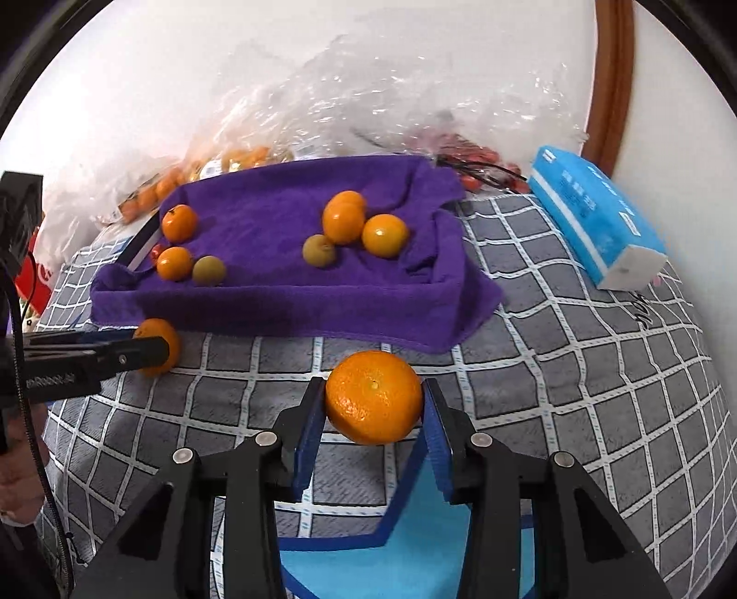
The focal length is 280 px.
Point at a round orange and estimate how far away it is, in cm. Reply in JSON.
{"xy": [372, 391], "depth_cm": 10.2}
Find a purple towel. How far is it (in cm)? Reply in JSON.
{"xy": [423, 300], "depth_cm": 14.9}
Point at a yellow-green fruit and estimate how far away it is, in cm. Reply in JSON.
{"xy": [208, 273], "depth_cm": 19.4}
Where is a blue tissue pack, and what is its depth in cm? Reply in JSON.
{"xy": [612, 240], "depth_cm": 15.4}
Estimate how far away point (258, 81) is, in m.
0.270
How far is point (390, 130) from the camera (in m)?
0.275
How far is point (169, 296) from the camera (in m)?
0.162
